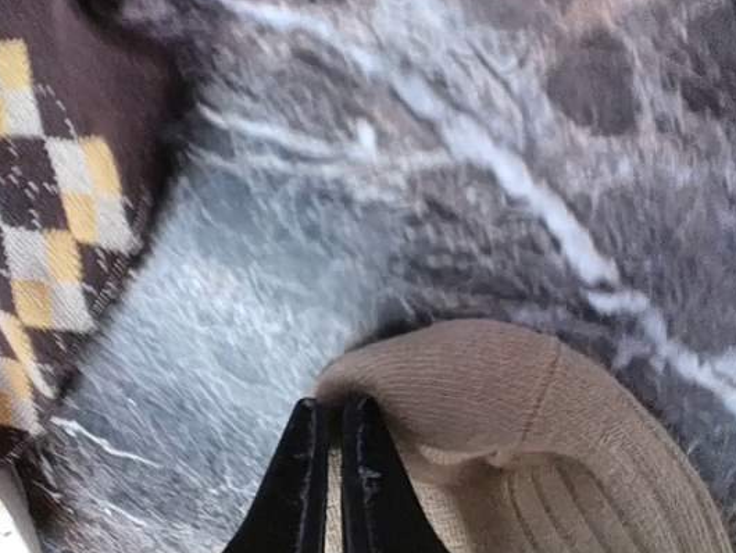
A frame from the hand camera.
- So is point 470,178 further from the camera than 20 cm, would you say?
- no
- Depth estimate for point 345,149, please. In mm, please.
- Approximately 78 mm.
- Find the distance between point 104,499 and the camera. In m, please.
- Depth: 0.14 m.
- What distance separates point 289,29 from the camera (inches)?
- Point 289,29 sits about 3 in away.
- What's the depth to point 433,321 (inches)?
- Roughly 3 in from the viewpoint.
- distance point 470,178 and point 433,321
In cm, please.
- About 3 cm.
